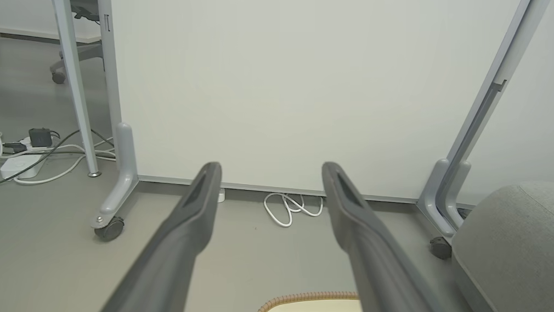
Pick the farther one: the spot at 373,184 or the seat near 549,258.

The spot at 373,184.

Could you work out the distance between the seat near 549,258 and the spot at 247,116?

Roughly 68.5 cm.

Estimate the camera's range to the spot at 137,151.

Roughly 77.0 cm.

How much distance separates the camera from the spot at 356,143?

Roughly 78.7 cm.

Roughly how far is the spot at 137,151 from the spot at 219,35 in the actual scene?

Roughly 40.6 cm.

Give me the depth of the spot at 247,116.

Roughly 73.0 cm.

